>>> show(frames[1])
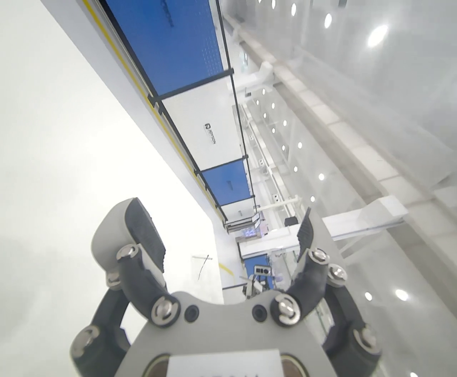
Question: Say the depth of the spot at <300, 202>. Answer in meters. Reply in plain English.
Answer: About 4.74 m from the camera.

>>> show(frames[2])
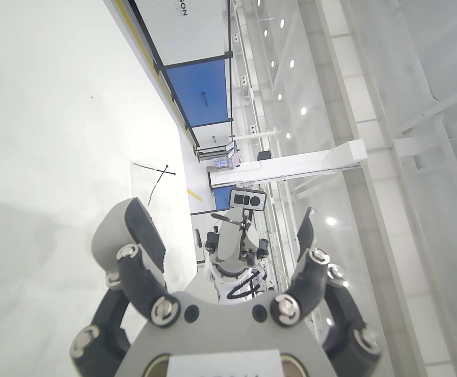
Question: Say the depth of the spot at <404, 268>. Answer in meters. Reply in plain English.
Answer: About 2.17 m.

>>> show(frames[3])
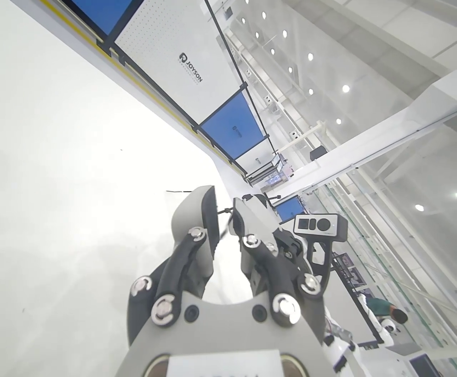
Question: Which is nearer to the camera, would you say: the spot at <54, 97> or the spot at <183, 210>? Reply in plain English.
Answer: Going with the spot at <183, 210>.

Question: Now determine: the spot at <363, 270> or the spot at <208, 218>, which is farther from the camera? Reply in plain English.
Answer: That would be the spot at <363, 270>.

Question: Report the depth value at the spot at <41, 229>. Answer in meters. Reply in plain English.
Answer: I'd say 0.15 m.

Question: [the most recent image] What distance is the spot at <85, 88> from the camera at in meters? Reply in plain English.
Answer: It's roughly 0.28 m from the lens.

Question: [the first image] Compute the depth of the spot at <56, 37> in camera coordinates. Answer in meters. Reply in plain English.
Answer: 0.25 m or so.

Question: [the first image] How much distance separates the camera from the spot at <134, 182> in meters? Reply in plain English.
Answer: 0.37 m or so.

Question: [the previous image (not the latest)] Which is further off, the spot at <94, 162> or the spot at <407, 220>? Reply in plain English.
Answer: My answer is the spot at <407, 220>.

